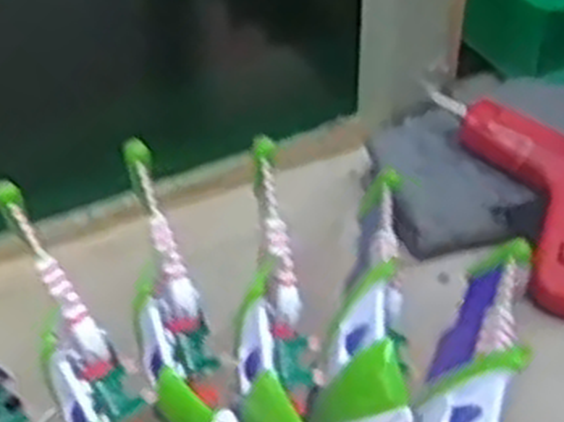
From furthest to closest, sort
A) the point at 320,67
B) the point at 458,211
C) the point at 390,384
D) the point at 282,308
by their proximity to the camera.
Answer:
the point at 320,67 → the point at 458,211 → the point at 282,308 → the point at 390,384

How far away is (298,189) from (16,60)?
0.455m

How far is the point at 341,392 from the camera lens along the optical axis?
1.462ft

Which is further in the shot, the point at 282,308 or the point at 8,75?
the point at 8,75

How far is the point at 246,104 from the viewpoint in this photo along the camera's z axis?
100.3 centimetres

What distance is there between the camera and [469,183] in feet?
2.038

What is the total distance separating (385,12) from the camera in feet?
2.091

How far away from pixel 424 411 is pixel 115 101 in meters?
0.631

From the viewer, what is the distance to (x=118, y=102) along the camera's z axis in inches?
39.81

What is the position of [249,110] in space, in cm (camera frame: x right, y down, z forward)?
(-3.2, -9.9, 100.3)

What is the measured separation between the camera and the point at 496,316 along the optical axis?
0.510m

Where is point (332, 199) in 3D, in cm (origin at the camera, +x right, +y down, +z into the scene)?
(3.2, -0.7, 64.9)

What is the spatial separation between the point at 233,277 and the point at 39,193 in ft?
1.472

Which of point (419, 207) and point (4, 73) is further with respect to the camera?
point (4, 73)

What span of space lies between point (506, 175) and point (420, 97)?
7.5 cm

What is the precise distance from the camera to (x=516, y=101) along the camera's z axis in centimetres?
66.0

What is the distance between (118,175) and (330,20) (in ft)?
0.849

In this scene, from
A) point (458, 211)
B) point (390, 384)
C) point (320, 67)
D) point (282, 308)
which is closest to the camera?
point (390, 384)

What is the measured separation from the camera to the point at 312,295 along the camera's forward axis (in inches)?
23.91

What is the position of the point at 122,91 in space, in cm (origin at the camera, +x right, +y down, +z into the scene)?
(-15.9, -11.9, 101.1)

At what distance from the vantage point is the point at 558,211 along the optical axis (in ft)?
1.962

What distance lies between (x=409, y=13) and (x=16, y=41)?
0.508m
